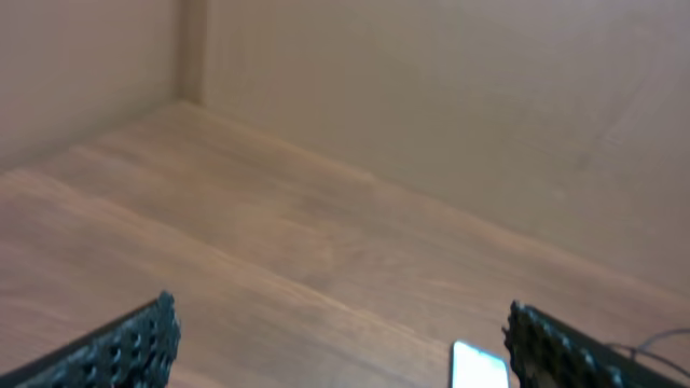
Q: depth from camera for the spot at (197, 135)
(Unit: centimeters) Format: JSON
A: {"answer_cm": 73.2}
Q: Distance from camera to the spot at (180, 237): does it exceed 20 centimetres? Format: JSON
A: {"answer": true}
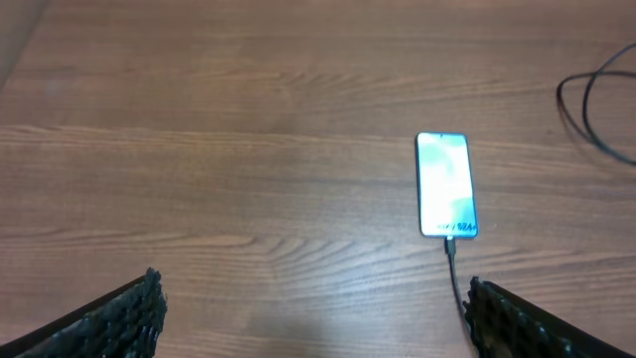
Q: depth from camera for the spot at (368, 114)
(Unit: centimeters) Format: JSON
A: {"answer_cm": 51.4}
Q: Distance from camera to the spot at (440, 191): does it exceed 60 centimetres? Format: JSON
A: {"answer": false}
